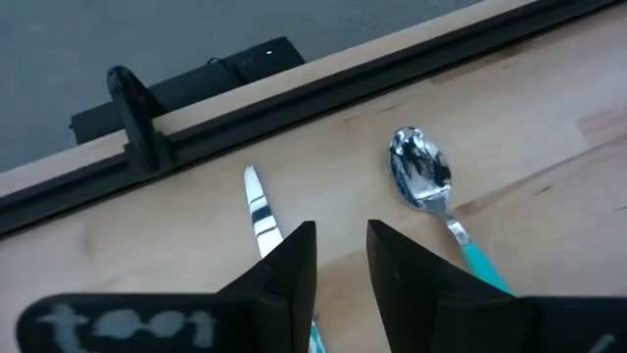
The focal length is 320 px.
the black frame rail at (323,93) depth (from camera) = 22.2 centimetres
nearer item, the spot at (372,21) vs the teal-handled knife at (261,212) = the teal-handled knife at (261,212)
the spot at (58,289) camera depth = 20.1 centimetres
